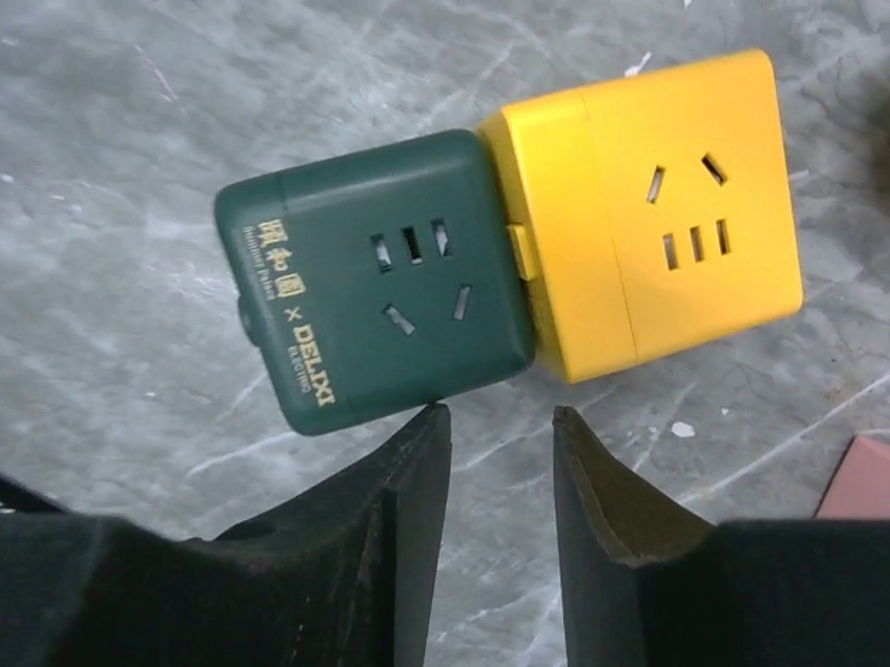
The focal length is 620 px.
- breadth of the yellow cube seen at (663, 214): 5.9 cm
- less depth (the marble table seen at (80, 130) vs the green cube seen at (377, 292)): The green cube
